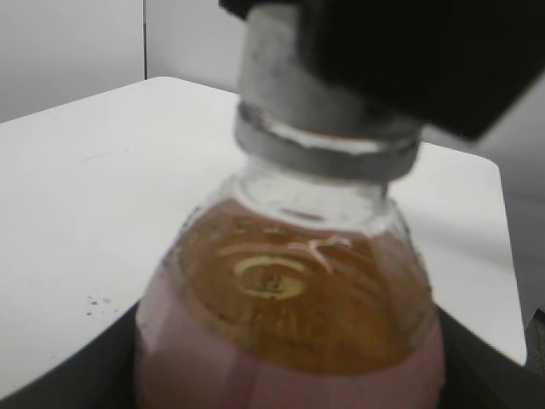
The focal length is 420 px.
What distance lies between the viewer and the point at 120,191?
41.7 cm

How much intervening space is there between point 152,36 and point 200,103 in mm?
201

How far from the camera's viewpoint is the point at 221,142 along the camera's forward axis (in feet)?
1.785

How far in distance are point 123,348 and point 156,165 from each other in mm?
409

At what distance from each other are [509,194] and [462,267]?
319mm

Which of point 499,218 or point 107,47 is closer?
point 499,218

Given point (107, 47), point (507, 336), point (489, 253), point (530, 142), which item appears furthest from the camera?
point (107, 47)

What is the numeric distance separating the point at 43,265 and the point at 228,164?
0.232m

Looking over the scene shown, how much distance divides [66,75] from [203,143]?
287mm

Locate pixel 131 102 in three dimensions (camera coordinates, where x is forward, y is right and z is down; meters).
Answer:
(0.630, -0.211, -0.131)

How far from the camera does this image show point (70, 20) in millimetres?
630

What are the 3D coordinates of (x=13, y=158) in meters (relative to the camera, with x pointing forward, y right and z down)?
(0.447, -0.274, -0.034)

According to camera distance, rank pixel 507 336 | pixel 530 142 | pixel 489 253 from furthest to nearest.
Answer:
1. pixel 530 142
2. pixel 489 253
3. pixel 507 336

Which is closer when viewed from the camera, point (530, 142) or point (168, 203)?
point (168, 203)

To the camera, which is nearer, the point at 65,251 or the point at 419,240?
the point at 65,251

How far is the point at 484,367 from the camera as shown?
0.074 metres

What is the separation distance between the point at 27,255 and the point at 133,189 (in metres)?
0.121

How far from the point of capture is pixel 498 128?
23.55 inches

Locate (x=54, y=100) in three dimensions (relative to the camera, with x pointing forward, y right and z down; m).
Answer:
(0.655, -0.338, -0.139)

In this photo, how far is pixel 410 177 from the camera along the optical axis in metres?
0.518

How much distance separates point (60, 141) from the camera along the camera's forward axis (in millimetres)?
492

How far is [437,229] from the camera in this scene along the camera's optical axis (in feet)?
1.382

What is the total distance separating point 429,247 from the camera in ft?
1.287
